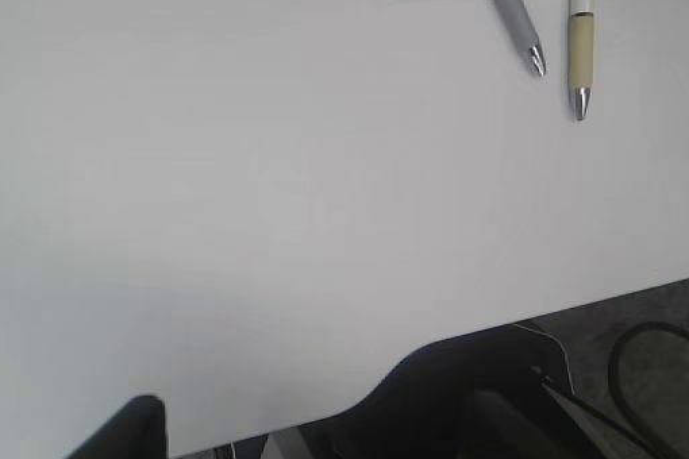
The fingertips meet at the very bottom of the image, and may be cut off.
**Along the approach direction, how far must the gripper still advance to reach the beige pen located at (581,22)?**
27.3 centimetres.

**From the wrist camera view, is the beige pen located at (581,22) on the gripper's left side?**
Nope.

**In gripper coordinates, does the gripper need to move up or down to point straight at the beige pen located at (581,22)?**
Up.

